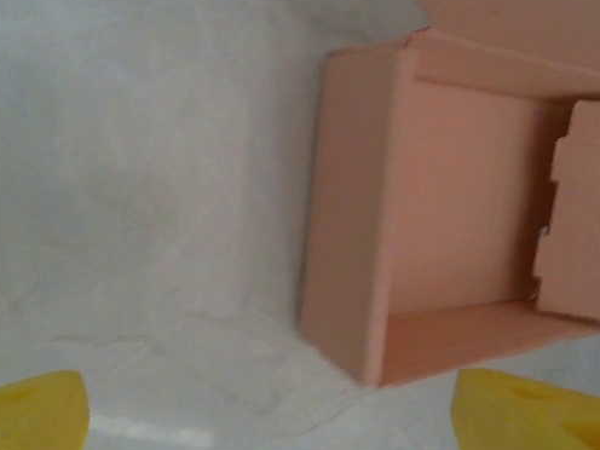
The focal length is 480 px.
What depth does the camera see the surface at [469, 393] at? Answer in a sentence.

It's 9.0 cm away.

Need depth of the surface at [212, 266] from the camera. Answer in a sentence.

The surface at [212, 266] sits about 15.4 cm away.

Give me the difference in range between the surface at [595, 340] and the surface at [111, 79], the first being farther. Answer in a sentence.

The surface at [595, 340] is farther by 19.2 cm.

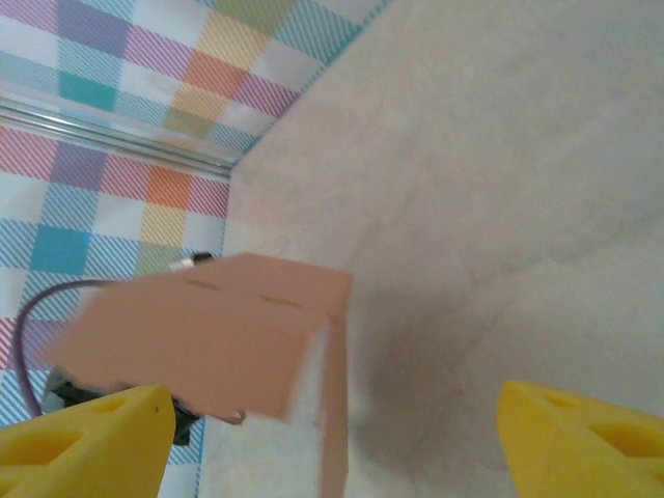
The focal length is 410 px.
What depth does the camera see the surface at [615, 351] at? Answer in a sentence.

It's 21.7 cm away.

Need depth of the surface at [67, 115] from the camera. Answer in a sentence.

The surface at [67, 115] sits about 79.1 cm away.

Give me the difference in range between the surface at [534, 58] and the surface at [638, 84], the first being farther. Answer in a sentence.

The surface at [534, 58] is farther by 6.2 cm.

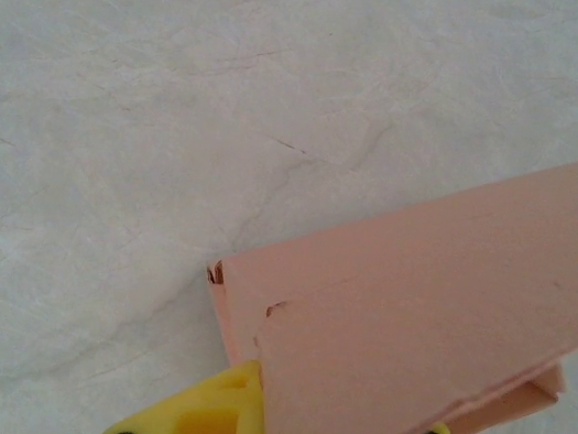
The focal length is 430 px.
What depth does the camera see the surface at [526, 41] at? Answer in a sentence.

It's 30.6 cm away.

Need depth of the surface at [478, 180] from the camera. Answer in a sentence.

The surface at [478, 180] sits about 27.6 cm away.

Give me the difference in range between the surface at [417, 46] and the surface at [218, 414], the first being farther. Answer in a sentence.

The surface at [417, 46] is farther by 21.6 cm.

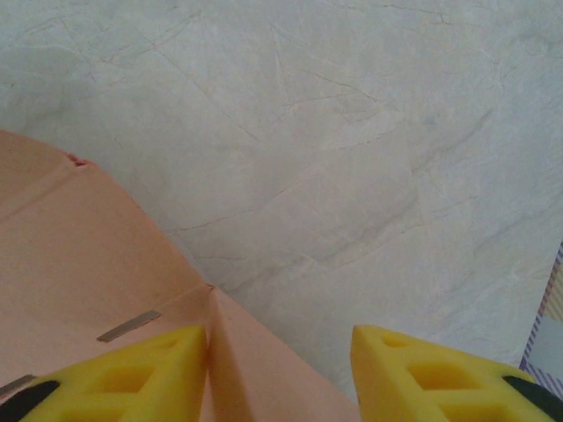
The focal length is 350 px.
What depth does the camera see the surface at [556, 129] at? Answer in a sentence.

It's 33.2 cm away.

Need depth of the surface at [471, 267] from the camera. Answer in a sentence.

The surface at [471, 267] sits about 32.3 cm away.

